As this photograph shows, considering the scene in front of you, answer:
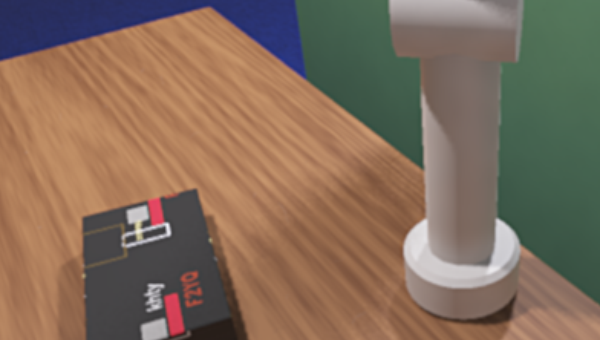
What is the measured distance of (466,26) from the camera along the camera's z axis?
33.7cm

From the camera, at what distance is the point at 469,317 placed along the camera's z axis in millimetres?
439

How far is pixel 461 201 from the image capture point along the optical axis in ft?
1.336

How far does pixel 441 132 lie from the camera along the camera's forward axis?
15.20 inches

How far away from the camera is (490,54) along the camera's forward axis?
347 mm

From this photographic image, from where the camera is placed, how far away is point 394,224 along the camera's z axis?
1.749 feet

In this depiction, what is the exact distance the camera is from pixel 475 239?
1.390 feet

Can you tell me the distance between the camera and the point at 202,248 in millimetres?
498
